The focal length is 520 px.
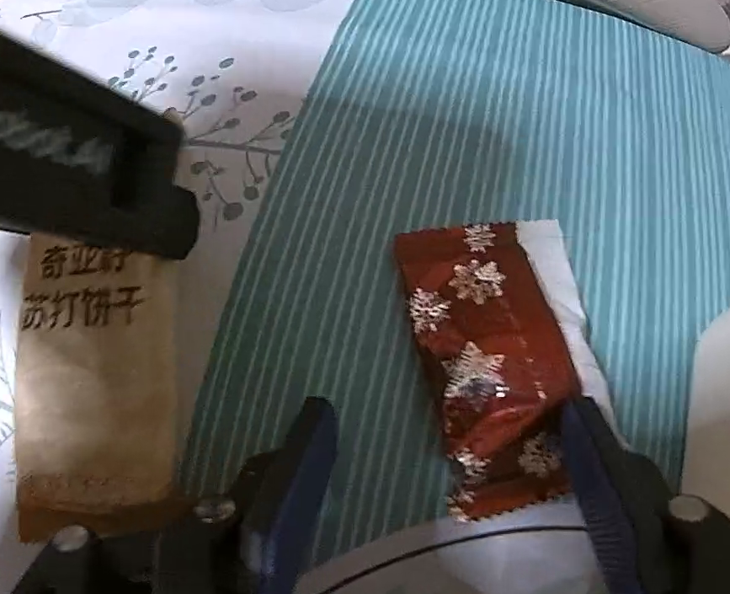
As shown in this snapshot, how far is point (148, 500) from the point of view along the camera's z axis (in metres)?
0.12

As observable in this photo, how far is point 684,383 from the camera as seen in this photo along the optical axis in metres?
0.14

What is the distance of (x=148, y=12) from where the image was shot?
19.0 centimetres

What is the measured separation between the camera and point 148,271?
0.13 meters

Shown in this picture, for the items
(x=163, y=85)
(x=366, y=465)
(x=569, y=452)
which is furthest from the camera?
(x=163, y=85)

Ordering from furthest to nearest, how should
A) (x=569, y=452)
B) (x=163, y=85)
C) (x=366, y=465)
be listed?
(x=163, y=85), (x=366, y=465), (x=569, y=452)

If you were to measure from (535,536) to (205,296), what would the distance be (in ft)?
0.38

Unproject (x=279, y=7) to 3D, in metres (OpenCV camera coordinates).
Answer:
(-0.040, -0.119, 0.188)

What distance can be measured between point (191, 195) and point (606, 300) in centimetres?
12.7

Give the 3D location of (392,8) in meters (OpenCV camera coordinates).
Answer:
(0.008, -0.118, 0.188)

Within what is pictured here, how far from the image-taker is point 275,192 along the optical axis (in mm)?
159

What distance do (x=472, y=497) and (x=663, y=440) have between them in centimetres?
6.4

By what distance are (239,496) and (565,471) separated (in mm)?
84

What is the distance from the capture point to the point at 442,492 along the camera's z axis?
0.13 meters

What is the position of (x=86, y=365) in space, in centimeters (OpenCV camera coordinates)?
(-7.7, 1.9, 12.6)

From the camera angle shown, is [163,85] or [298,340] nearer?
[298,340]

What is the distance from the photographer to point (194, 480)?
0.432 feet

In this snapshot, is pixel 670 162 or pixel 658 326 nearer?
pixel 658 326

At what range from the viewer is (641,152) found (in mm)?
166

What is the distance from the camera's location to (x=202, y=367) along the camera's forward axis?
14.2 cm

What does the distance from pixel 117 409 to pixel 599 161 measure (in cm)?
17.2

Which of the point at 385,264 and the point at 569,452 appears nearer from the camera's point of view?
the point at 569,452

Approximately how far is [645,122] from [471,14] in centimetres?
8.5
